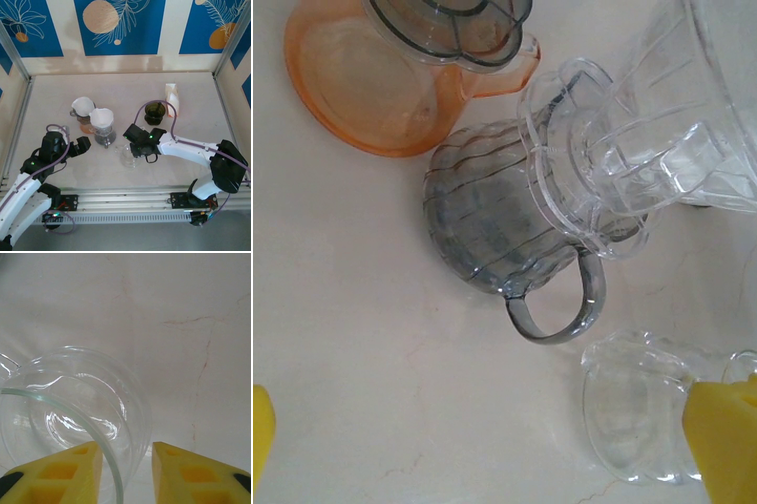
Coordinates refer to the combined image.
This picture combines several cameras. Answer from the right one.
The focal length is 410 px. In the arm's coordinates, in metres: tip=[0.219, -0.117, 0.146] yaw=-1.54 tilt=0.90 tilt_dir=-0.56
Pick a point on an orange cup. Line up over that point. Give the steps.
Orange cup: pixel (370, 90)
Spot straight below the gripper: (323, 383)
Error right in the picture ≈ 0.011 m
Error up in the picture ≈ 0.164 m
Picture right, in the arm's axes = (cos(yaw), sin(yaw)) = (cos(-1.54), sin(-1.54)) = (0.031, -1.000)
Picture up, in the arm's axes = (-sin(yaw), cos(yaw)) = (1.000, 0.031)
Move = error right · picture right + error up · picture up = 0.011 · (0.031, -1.000) + 0.164 · (1.000, 0.031) = (0.164, -0.006) m
New position = tip + move = (0.219, -0.117) + (0.164, -0.006) = (0.383, -0.123) m
Distance to move = √(0.164² + (-0.006)²) = 0.164 m
Already lined up (within 0.02 m)? 0.164 ≥ 0.02, so no
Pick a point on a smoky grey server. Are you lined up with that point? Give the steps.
Smoky grey server: pixel (497, 226)
Spot straight below the gripper: (323, 383)
Error right in the picture ≈ 0.061 m
Error up in the picture ≈ 0.073 m
Picture right, in the arm's axes = (cos(yaw), sin(yaw)) = (cos(-1.54), sin(-1.54)) = (0.031, -1.000)
Picture up, in the arm's axes = (-sin(yaw), cos(yaw)) = (1.000, 0.031)
Move = error right · picture right + error up · picture up = 0.061 · (0.031, -1.000) + 0.073 · (1.000, 0.031) = (0.075, -0.059) m
New position = tip + move = (0.219, -0.117) + (0.075, -0.059) = (0.294, -0.176) m
Distance to move = √(0.075² + (-0.059)²) = 0.095 m
Lined up (within 0.02 m)? 0.095 ≥ 0.02, so no
